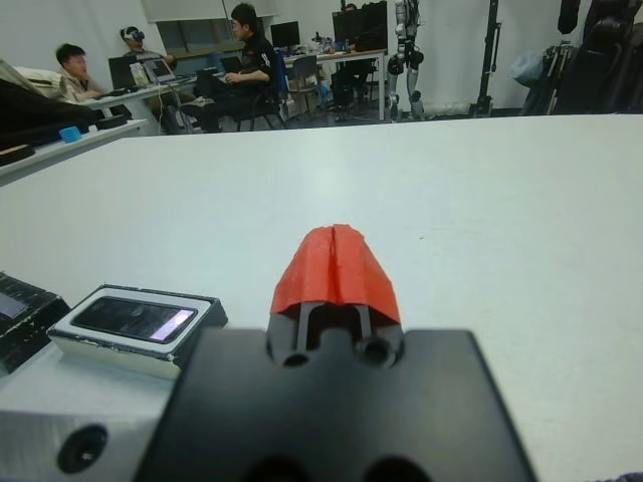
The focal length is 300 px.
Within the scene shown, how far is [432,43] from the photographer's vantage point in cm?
267.5

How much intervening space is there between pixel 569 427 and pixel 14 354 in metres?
0.320

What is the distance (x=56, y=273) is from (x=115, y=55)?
3683mm

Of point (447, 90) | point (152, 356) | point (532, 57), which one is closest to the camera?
point (152, 356)

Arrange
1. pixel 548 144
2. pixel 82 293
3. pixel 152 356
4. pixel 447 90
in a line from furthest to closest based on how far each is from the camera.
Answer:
pixel 447 90, pixel 548 144, pixel 82 293, pixel 152 356

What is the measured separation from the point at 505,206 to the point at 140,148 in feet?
2.783

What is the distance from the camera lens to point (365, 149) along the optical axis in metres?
0.527

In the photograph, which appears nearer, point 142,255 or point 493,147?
point 142,255

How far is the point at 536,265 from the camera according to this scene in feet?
0.726

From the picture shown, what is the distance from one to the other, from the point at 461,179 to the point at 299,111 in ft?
11.086

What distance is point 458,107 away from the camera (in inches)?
112.02

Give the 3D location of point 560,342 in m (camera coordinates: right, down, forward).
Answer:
(0.125, 0.045, 0.163)

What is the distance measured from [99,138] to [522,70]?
2.886 m

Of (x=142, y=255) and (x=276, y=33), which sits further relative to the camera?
(x=276, y=33)

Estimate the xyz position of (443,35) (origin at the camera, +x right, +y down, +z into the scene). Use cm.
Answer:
(98.7, -197.6, 261.5)

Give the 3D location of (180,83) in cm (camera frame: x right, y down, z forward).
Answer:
(-143.0, -167.1, 282.5)

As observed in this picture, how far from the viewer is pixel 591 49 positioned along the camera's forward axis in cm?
107.5

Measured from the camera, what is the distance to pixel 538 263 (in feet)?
0.732

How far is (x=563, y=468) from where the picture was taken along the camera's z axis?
0.377ft

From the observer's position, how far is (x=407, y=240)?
272 millimetres

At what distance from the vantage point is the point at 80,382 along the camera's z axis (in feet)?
0.592

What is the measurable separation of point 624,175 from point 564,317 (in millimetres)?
284
